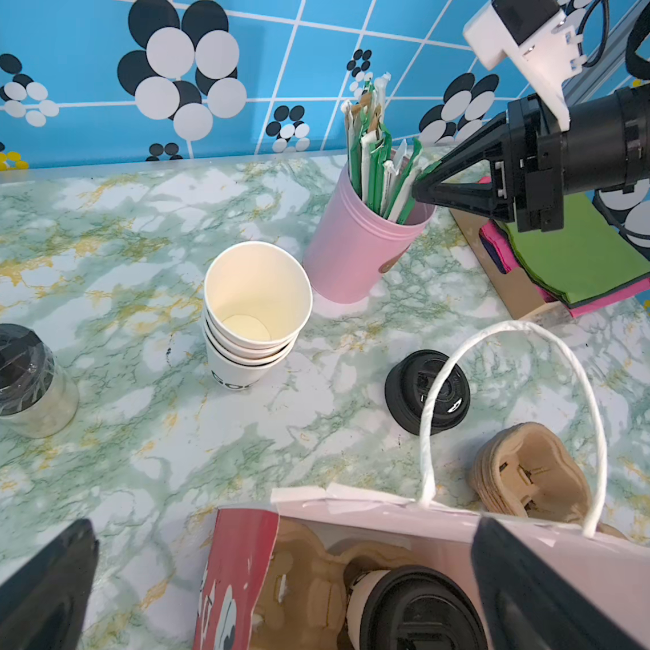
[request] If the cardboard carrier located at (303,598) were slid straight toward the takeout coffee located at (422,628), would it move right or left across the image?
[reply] right
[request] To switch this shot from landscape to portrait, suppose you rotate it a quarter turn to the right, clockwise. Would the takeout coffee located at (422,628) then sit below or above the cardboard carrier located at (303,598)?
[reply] below
